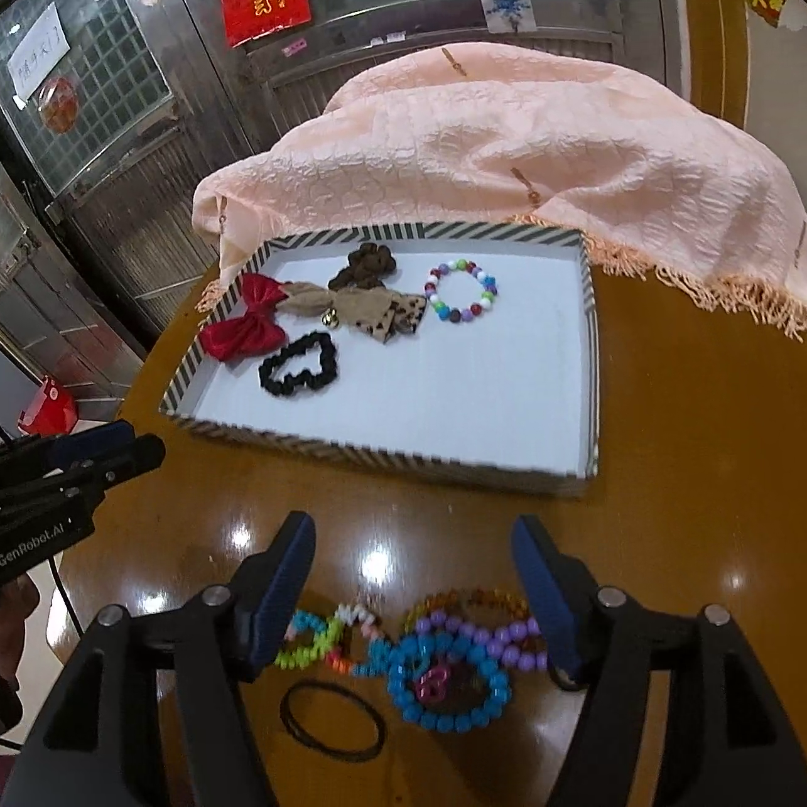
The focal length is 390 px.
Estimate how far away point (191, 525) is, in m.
0.258
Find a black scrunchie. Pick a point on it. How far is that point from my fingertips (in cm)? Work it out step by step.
Where the fingertips would meet: at (413, 525), depth: about 12.9 cm
Black scrunchie: at (309, 380), depth: about 28.3 cm
Forward = object depth - fingertip depth = 28.3 - 12.9 = 15.4 cm
Right of the fingertips: about -7.7 cm
Down from the fingertips: about -6.6 cm
Total distance = sqrt(forward^2 + right^2 + down^2) = sqrt(15.4^2 + (-7.7)^2 + (-6.6)^2) = 18.4 cm
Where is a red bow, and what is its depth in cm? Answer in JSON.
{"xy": [250, 335], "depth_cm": 32.1}
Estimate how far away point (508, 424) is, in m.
0.243
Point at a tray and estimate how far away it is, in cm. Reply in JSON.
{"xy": [495, 400], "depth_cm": 25.5}
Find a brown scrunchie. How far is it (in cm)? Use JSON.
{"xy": [380, 312], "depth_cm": 28.8}
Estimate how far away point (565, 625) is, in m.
0.072
